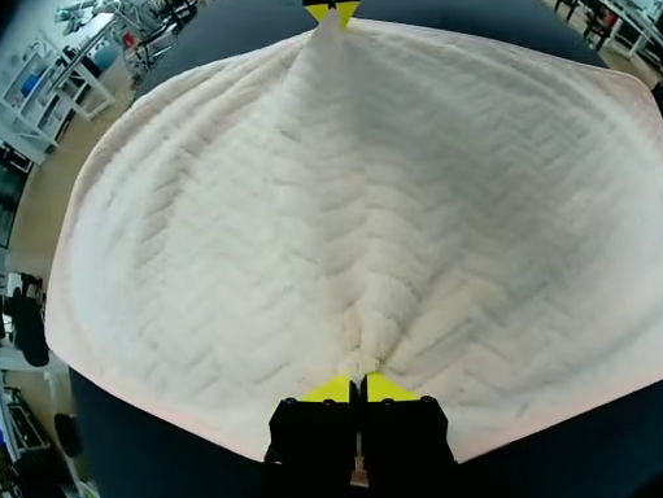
Prompt: Find the distance between point x=151, y=109 and point x=585, y=274. (Unit: cm)
Response: Looks like 38.4 centimetres.

Prompt: Find the distance between point x=170, y=449 and point x=258, y=276. (Unit: cm)
Response: Looks like 14.0 centimetres.

Prompt: Find the distance between point x=401, y=333 and point x=457, y=415. (Unit: cm)
Response: Looks like 5.4 centimetres.

Prompt: How far away does point x=170, y=449 sit from the point where this was shot? (Unit: cm)
Response: 12.5 centimetres or so.

